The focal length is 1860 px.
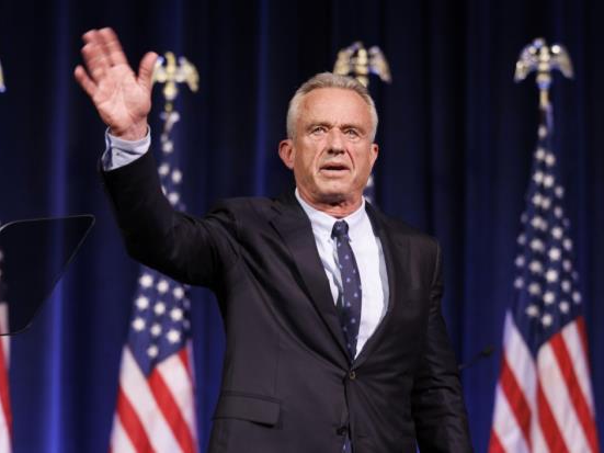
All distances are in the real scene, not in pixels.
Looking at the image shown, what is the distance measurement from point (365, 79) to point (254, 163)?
25.7 inches

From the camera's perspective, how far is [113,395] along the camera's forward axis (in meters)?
8.15

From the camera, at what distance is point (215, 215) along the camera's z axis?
11.5 ft

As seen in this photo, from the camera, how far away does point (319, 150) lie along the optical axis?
11.8ft

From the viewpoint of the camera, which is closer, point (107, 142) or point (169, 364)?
point (107, 142)

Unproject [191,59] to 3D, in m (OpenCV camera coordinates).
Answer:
(-0.50, -0.76, 8.47)

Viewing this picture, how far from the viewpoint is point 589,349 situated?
8.82 metres

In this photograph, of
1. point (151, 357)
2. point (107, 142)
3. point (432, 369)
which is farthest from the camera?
point (151, 357)

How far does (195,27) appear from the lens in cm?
851

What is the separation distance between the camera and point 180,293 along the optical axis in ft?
26.3

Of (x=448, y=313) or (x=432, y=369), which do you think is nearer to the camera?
(x=432, y=369)

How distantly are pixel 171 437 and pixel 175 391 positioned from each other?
7.7 inches

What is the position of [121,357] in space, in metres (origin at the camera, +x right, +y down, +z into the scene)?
(-0.79, 0.57, 8.14)

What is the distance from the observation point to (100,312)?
26.6ft

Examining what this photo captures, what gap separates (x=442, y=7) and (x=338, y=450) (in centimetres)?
610

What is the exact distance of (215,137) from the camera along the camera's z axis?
8.56 m

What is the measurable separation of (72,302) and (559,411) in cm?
223

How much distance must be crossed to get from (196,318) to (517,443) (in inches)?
61.0

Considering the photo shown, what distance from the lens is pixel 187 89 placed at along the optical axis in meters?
8.37

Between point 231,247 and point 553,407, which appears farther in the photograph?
point 553,407

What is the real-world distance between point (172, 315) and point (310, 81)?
4.32m

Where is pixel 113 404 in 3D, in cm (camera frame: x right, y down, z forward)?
(-83, 78, 814)

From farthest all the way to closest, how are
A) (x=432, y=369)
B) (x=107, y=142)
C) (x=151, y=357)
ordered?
(x=151, y=357) → (x=432, y=369) → (x=107, y=142)
